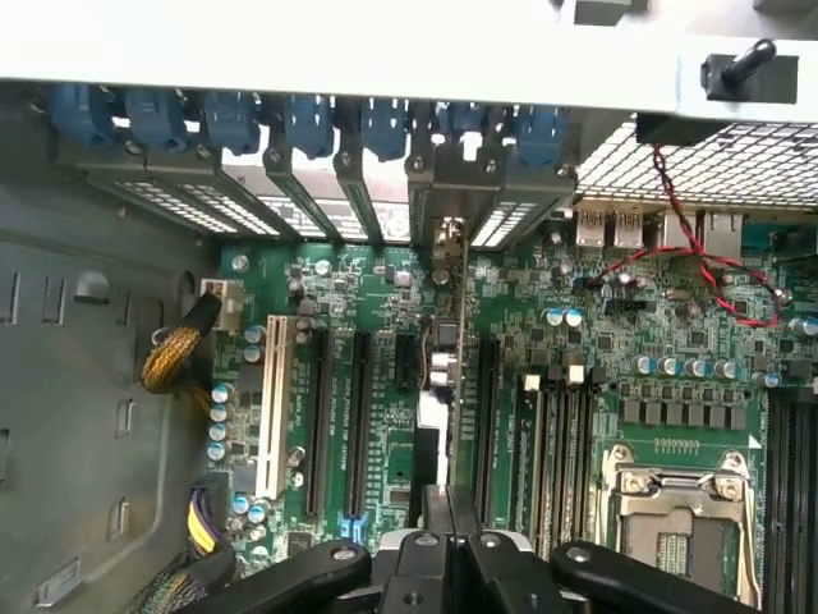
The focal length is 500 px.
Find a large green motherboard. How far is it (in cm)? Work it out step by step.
Position in the image: (611, 403)
Edges: (234, 396), (767, 429)
Span in pixels = sqrt((767 - 234)^2 + (429 - 396)^2) = 534 px
True span ≈ 26.4 cm
Depth = focal length * true span / span in pixels = 500 * 26.4 / 534 = 24.7 cm
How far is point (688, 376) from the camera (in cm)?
24.7
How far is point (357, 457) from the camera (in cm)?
24.7
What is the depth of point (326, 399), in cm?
24.9
